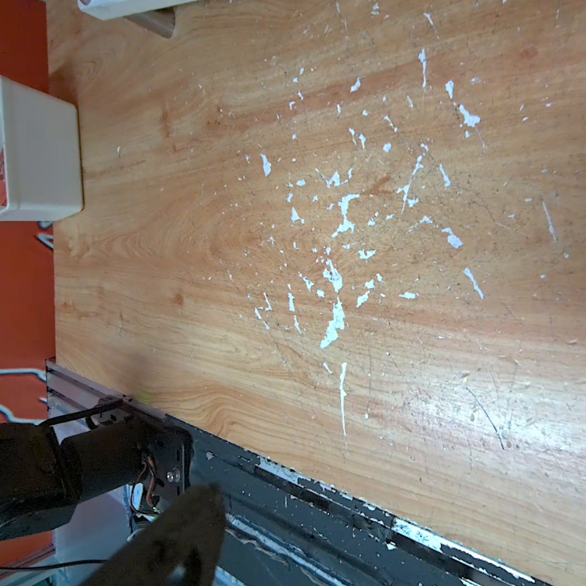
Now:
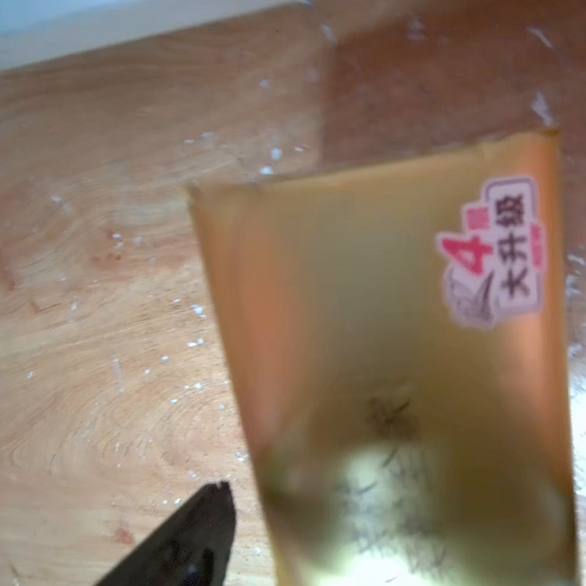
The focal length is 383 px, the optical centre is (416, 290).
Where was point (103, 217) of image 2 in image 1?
[218, 99]
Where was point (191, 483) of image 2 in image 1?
[219, 267]
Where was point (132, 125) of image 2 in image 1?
[243, 48]
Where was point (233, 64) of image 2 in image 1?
[294, 19]
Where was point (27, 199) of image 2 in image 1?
[187, 85]
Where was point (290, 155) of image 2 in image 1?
[307, 72]
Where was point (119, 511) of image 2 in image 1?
[180, 281]
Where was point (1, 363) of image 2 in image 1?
[150, 181]
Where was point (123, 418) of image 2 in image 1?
[197, 222]
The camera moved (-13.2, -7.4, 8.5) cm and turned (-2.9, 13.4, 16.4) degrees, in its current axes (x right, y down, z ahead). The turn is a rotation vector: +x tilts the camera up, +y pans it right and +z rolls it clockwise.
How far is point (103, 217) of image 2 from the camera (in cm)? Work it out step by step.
Same point in image 1: (218, 99)
Lens distortion: small, but non-square pixels can throw off triangulation
Depth ≈ 19.9 cm
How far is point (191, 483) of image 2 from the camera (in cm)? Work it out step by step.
Same point in image 1: (219, 267)
Lens distortion: small, but non-square pixels can throw off triangulation
Depth ≈ 21.6 cm
